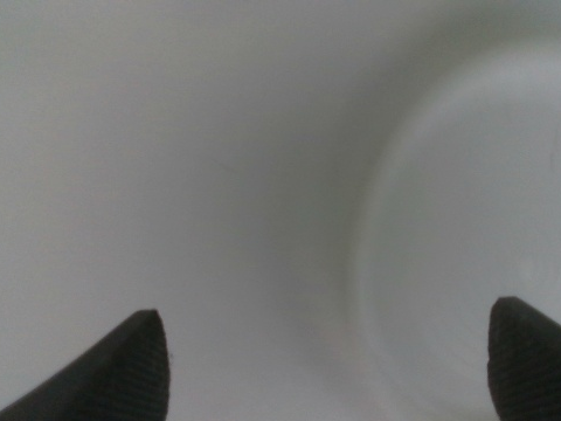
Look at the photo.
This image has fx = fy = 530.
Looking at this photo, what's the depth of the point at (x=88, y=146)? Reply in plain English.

Depth: 196 millimeters.

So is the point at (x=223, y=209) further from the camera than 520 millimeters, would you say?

No.

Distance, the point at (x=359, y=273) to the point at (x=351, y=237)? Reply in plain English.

The distance is about 16 millimeters.

